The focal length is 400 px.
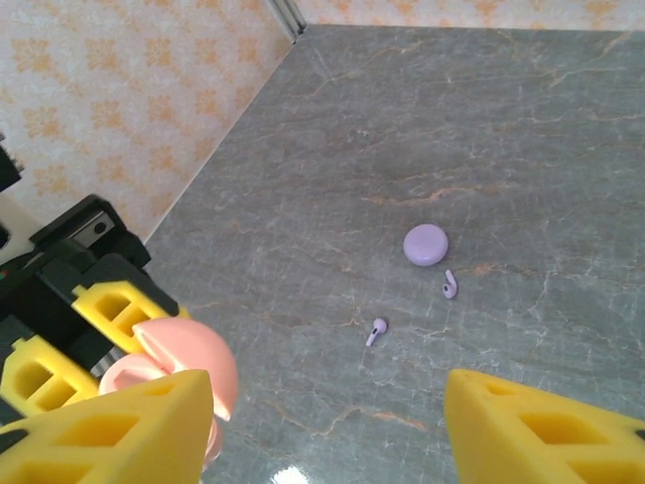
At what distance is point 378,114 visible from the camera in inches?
23.26

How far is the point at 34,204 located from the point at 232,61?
44.7 centimetres

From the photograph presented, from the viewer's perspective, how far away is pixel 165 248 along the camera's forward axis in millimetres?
683

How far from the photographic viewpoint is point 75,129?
64.7cm

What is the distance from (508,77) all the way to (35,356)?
0.566 metres

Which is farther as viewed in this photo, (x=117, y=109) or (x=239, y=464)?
(x=117, y=109)

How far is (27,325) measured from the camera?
0.158 metres

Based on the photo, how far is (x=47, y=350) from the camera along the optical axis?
0.141 meters

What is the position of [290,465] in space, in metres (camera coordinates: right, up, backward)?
(-0.038, -0.239, -0.413)

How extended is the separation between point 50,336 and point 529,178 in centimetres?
45.0

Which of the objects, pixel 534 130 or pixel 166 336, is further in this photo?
pixel 534 130

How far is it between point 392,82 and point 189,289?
17.68 inches

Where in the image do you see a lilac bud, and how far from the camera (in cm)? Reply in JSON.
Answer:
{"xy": [376, 331], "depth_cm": 42.8}

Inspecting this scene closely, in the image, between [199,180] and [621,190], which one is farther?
[199,180]

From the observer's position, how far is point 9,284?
152 millimetres

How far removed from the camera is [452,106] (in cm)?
53.3

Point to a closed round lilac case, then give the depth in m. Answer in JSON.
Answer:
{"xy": [426, 244], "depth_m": 0.436}

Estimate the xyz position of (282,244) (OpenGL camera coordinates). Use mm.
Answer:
(-62, -8, -561)

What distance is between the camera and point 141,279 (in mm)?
162
